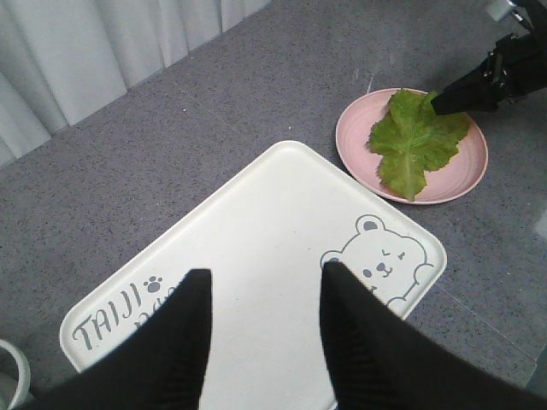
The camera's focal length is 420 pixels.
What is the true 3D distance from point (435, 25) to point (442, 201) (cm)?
39.0 cm or so.
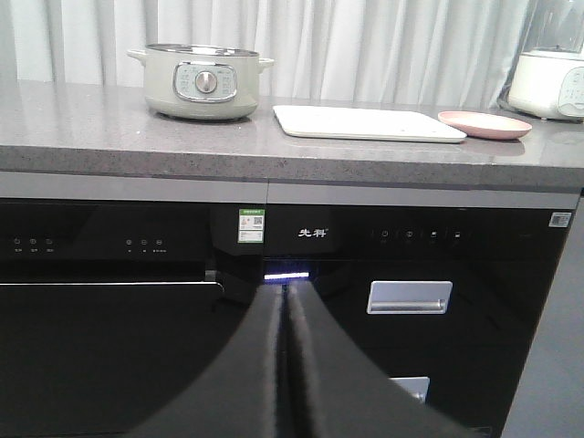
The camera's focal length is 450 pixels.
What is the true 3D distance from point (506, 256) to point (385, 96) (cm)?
65.1 cm or so.
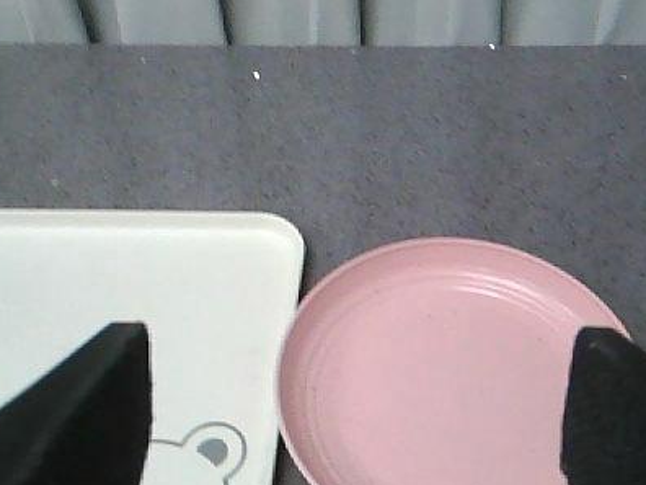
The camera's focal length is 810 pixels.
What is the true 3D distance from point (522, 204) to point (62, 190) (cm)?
33.7 cm or so.
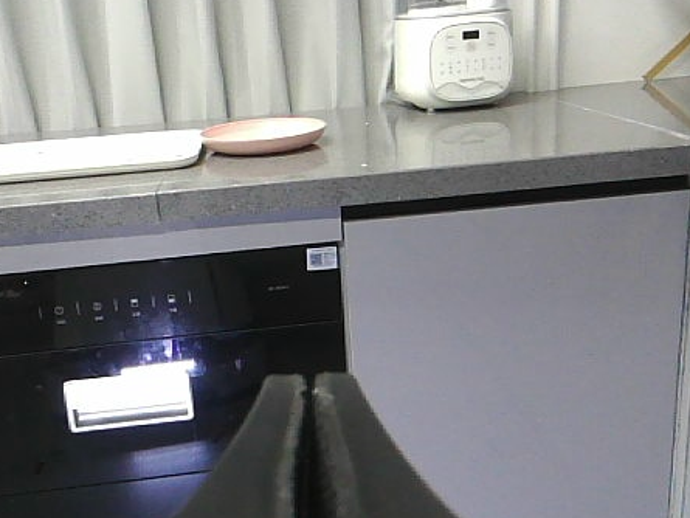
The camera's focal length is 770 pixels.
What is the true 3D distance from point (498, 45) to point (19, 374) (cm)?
93.8 cm or so.
